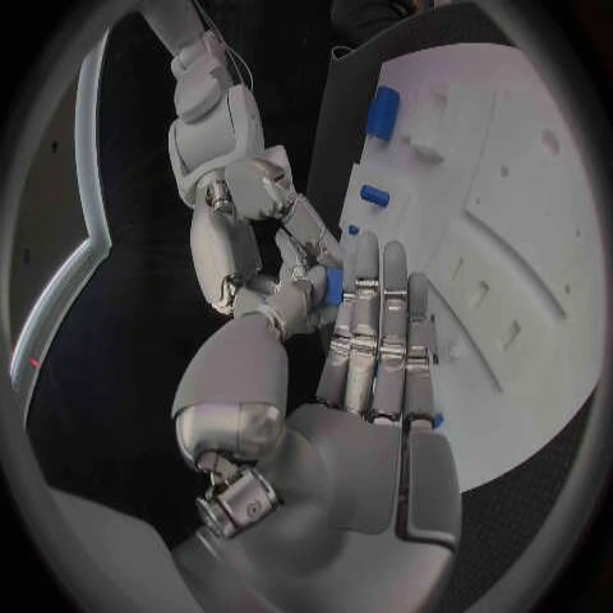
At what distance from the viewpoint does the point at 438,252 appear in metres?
0.134

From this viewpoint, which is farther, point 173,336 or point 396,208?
point 173,336

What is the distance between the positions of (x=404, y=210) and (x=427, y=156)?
58 millimetres

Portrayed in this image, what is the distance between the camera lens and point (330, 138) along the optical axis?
39.1 centimetres

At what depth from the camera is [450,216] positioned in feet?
0.396

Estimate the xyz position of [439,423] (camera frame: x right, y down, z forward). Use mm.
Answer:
(119, 85, 117)

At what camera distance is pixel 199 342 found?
28.64 inches

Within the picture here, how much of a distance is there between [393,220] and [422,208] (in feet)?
0.124

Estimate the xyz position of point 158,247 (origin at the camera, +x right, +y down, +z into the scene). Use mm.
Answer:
(-1273, -406, 1104)

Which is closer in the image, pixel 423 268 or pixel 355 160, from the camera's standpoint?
pixel 423 268

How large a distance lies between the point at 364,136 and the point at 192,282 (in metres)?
1.120

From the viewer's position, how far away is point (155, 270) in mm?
944

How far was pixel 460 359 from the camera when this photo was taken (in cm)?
11.6

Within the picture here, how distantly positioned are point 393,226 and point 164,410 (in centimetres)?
82.0

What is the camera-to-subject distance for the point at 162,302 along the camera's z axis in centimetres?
80.8

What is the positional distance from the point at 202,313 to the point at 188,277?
32.2 centimetres

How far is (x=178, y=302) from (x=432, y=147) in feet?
3.769

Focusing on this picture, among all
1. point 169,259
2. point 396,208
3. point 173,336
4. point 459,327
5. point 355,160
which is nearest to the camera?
point 459,327

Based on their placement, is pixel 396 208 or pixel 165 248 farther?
pixel 165 248

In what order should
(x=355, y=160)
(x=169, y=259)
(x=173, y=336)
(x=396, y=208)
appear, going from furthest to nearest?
(x=169, y=259)
(x=173, y=336)
(x=355, y=160)
(x=396, y=208)

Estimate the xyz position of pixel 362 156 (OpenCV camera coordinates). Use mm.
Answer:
(93, -213, 254)

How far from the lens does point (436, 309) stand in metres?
0.144

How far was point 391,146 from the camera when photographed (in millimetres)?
183
